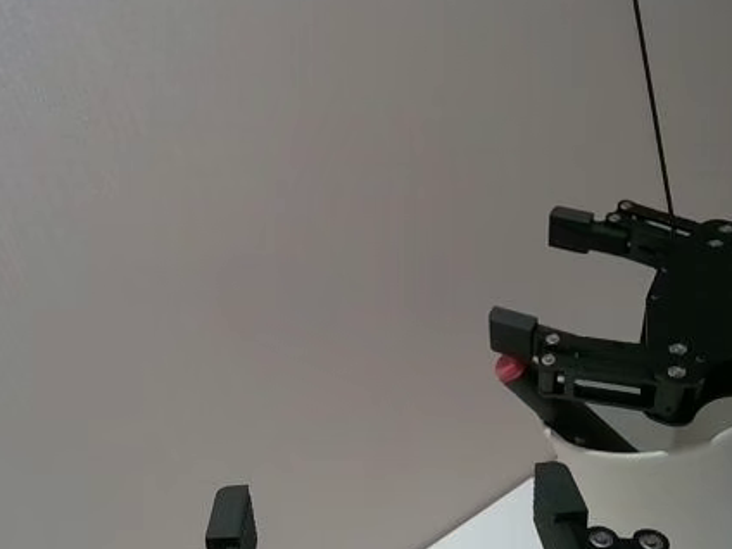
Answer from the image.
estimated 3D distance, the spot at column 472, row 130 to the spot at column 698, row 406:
0.20 m
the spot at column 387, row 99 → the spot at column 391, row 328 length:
0.12 m
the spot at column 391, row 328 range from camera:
0.37 m
